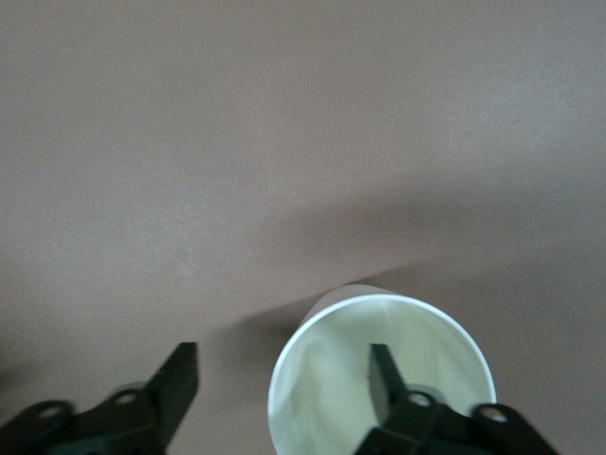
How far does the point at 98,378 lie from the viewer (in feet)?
0.68

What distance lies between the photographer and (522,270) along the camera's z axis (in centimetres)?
19.9

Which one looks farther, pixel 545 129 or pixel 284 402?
pixel 545 129

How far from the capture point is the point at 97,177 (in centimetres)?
20.4

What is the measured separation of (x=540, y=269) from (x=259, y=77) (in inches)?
7.33

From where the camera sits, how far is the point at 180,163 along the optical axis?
0.20m

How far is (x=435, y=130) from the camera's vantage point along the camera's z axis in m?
0.20

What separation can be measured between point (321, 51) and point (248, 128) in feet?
0.19

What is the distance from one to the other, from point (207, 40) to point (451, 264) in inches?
7.17

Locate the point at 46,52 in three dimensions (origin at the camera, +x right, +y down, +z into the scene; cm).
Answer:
(-14.5, -10.0, 20.4)

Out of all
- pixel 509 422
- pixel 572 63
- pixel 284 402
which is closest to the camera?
pixel 509 422

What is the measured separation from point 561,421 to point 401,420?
0.531 ft

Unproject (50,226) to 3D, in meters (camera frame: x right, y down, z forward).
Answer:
(-0.144, -0.003, 0.206)

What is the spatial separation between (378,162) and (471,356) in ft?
0.36

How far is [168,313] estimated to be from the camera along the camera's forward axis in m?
0.20

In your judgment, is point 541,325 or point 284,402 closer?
point 284,402

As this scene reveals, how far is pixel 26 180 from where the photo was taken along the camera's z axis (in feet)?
0.67

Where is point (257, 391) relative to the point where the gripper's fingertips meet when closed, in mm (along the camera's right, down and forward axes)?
(-17, 27, 40)

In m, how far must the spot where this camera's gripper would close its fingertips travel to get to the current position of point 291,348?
0.03

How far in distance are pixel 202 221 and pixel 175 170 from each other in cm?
3.2

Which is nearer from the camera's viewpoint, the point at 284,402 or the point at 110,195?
the point at 284,402

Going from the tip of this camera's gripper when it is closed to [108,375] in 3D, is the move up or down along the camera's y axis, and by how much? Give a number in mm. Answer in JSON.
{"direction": "down", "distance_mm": 20}

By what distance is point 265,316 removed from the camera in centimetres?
20.4

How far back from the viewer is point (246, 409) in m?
0.20

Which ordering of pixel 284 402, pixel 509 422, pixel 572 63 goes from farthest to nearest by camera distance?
1. pixel 572 63
2. pixel 284 402
3. pixel 509 422

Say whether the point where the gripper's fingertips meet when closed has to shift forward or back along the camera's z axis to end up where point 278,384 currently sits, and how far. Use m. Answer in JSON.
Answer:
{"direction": "back", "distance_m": 0.019}

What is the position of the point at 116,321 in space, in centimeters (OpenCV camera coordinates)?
(-10.7, 5.1, 20.6)
